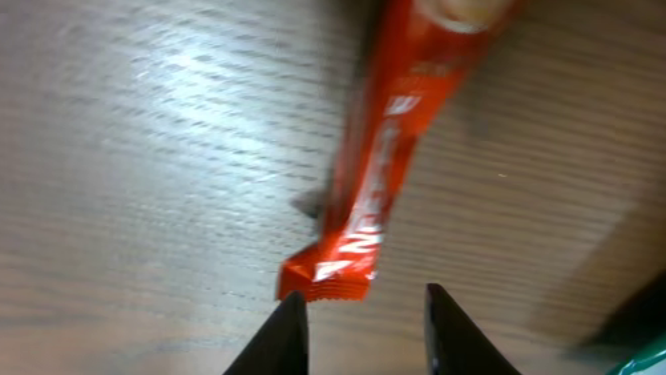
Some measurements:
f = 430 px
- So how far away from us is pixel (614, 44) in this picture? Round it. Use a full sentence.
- From where the picture was taken, pixel (614, 44) is about 0.10 meters away.
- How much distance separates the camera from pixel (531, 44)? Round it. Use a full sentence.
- In camera coordinates, pixel (531, 44) has a depth of 0.10 meters.
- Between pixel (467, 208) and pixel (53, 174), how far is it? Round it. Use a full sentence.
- A straight line from pixel (53, 174) to pixel (467, 208) would be 0.12 meters long.
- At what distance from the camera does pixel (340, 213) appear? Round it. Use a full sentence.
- The distance from the camera to pixel (340, 213) is 0.11 meters.
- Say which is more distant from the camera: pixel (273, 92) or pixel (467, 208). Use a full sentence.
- Comparing pixel (273, 92) with pixel (467, 208), the object at greater depth is pixel (467, 208).
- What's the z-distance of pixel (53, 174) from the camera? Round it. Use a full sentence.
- In this image, the depth of pixel (53, 174) is roughly 0.12 meters.
